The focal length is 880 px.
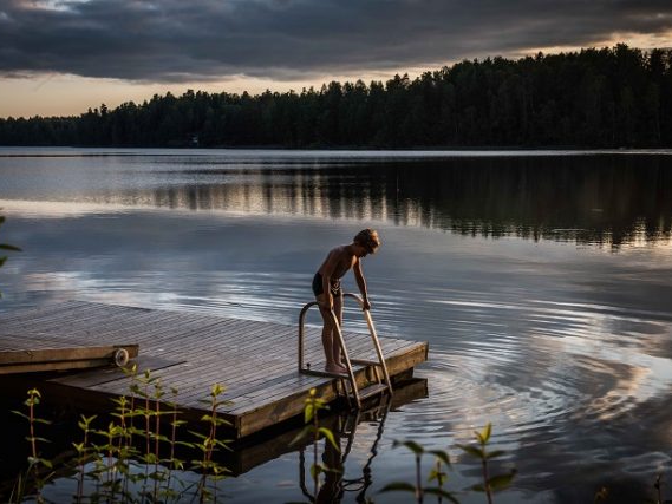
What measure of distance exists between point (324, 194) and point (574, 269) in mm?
28066

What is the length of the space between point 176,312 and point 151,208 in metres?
26.4

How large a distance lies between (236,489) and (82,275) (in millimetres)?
12744

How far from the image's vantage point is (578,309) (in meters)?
15.0

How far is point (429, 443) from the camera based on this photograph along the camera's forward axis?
8563 millimetres

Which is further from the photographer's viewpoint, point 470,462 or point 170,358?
point 170,358

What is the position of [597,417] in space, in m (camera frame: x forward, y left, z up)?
(9.20, -2.74, -1.74)

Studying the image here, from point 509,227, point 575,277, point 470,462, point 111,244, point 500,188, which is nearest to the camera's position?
point 470,462

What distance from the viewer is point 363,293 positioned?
9.45 meters

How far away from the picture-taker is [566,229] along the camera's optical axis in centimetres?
2886

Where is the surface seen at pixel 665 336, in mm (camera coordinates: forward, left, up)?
(12800, -4818, -1243)

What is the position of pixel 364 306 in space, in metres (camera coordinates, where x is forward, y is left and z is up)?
(9.41, -0.30, -0.58)

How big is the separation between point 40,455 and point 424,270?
1220cm

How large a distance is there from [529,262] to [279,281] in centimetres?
645

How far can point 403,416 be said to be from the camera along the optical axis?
9.52 metres

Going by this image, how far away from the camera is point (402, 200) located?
4191 centimetres

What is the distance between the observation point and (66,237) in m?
26.9

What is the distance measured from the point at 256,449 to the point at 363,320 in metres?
5.81

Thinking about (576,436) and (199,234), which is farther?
(199,234)

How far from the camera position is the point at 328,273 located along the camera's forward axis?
29.9 feet

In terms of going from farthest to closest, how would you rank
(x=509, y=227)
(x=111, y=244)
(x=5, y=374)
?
1. (x=509, y=227)
2. (x=111, y=244)
3. (x=5, y=374)

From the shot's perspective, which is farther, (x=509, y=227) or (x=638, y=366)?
(x=509, y=227)

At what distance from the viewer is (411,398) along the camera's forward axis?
33.5ft
